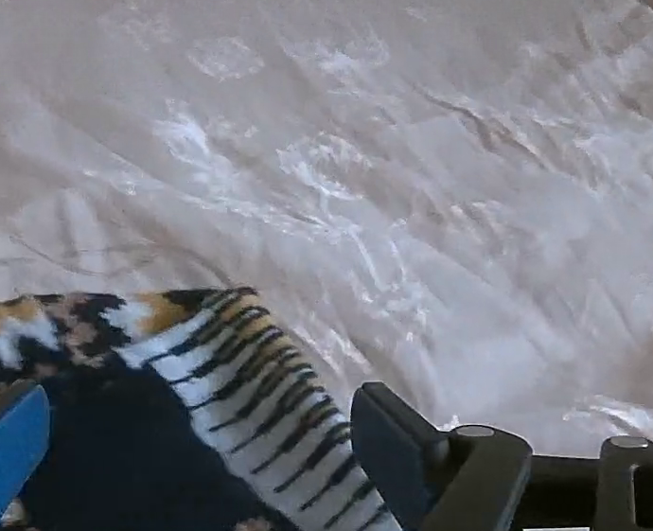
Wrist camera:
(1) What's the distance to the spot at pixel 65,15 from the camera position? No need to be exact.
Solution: 40 cm or so.
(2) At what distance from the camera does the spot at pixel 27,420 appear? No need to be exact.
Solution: It's 12 cm away.
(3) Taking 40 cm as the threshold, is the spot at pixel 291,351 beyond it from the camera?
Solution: No.
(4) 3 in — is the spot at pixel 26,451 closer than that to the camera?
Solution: No.
